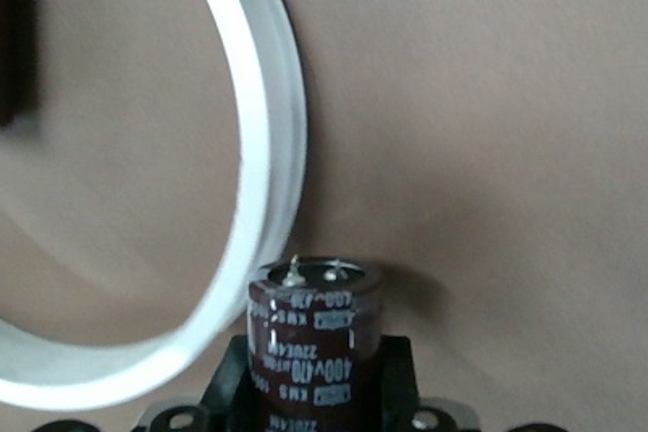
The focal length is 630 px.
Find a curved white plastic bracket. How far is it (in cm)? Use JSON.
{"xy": [259, 151], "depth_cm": 14.8}
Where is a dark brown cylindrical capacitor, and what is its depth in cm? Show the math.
Position in the image: (312, 376)
Endpoints: (252, 379), (378, 379)
Size in pixels = 378 - 252 = 126 px
Physical size ~ 2.7 cm
Depth = focal length * physical size / size in pixels = 630 * 2.7 / 126 = 13.5 cm
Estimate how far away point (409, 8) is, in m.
0.152
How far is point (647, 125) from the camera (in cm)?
14.2
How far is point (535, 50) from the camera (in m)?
0.146
